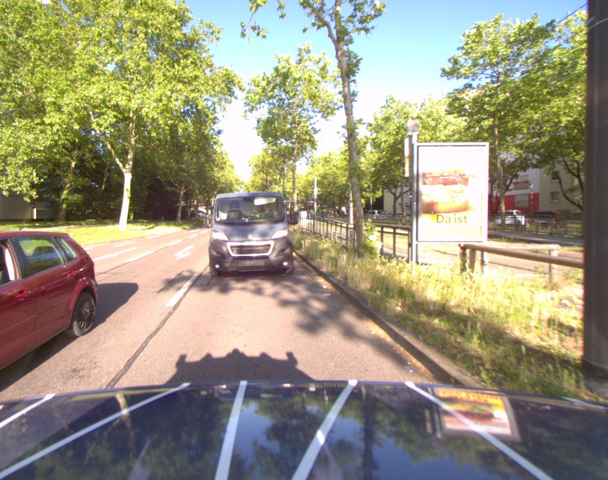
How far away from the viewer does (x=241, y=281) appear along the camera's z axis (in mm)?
8038

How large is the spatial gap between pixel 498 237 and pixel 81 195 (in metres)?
40.9

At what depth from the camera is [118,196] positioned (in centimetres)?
4160

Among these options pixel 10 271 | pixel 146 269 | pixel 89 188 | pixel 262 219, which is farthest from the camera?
pixel 89 188

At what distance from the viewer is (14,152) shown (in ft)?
50.3

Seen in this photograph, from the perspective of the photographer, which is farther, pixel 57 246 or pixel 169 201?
pixel 169 201

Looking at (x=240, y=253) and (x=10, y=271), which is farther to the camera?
(x=240, y=253)

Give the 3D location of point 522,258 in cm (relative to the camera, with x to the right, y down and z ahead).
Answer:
(348, 27, 616)

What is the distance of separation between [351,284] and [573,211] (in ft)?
156

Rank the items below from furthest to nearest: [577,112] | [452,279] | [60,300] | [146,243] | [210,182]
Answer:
[210,182] > [577,112] > [146,243] > [452,279] > [60,300]

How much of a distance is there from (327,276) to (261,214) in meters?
2.95

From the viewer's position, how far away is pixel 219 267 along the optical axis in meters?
6.99

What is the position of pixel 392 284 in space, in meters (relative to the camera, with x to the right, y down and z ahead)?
(1.27, 0.66, 5.34)

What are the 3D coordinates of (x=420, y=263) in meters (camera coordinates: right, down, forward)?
(3.19, 0.64, 10.12)

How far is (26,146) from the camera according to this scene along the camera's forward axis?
16306 millimetres

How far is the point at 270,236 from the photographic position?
7.38 meters

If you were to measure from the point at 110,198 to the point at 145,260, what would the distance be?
3464 cm

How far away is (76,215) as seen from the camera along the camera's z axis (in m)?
33.9

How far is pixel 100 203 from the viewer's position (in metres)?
35.7

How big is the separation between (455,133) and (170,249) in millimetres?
35347

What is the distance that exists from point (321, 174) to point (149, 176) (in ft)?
94.8

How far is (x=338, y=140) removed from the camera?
764 centimetres
